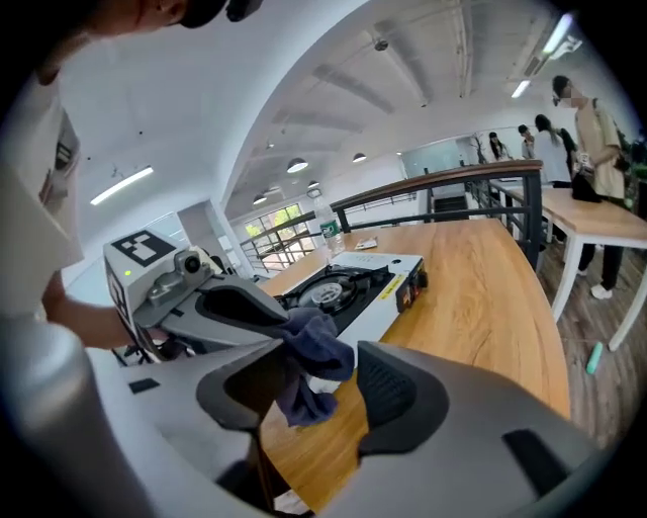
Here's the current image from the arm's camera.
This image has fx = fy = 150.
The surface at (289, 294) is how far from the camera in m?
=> Approximately 0.3 m
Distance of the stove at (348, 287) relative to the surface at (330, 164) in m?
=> Approximately 7.3 m
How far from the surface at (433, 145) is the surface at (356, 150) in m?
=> Approximately 2.9 m
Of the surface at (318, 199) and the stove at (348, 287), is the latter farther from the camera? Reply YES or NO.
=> NO
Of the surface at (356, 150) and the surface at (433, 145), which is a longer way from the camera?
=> The surface at (356, 150)
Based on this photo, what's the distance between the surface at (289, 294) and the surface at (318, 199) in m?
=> Approximately 0.5 m
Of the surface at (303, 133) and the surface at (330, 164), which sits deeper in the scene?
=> The surface at (330, 164)
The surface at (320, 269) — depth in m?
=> Approximately 0.4 m
